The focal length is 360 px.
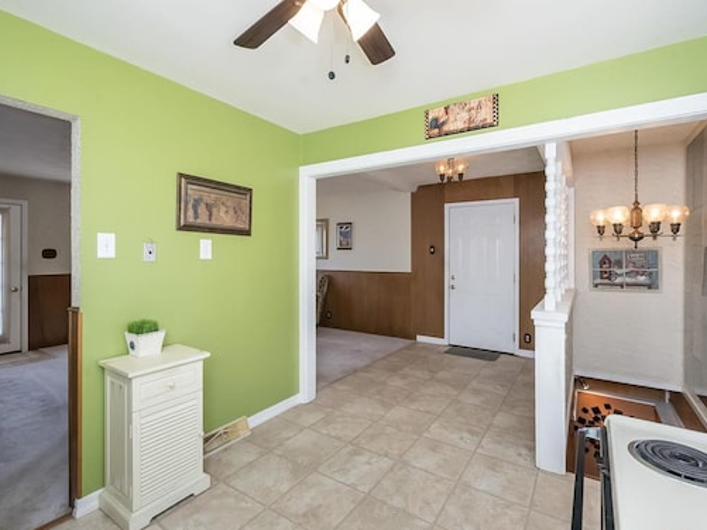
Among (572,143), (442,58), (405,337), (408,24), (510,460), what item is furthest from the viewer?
(405,337)

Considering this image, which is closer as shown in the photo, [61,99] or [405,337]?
[61,99]

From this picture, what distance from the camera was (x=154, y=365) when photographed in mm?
1821

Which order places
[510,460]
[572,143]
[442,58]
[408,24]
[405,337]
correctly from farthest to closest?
[405,337] → [572,143] → [510,460] → [442,58] → [408,24]

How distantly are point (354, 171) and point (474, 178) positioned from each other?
272 centimetres

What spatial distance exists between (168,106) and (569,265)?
427 cm

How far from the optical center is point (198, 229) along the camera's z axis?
2.38m

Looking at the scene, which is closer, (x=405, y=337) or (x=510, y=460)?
(x=510, y=460)

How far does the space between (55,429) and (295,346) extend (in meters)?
1.89

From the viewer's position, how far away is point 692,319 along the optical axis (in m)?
3.59

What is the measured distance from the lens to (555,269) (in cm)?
253

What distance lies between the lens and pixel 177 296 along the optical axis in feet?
7.49

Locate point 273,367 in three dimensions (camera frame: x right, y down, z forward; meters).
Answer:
(-0.68, 0.85, 3.01)

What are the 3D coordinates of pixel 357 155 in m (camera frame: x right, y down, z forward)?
(0.03, -0.90, 2.89)

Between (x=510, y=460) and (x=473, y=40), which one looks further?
(x=510, y=460)

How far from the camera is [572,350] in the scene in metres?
3.77

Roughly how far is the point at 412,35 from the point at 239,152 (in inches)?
59.4

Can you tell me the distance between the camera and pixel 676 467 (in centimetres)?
90

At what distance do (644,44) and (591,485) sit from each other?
245cm

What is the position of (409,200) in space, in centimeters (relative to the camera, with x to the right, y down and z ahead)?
(88, -103, 565)

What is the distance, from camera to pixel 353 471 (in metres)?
2.25

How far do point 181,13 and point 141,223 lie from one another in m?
1.14

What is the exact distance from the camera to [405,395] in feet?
11.4
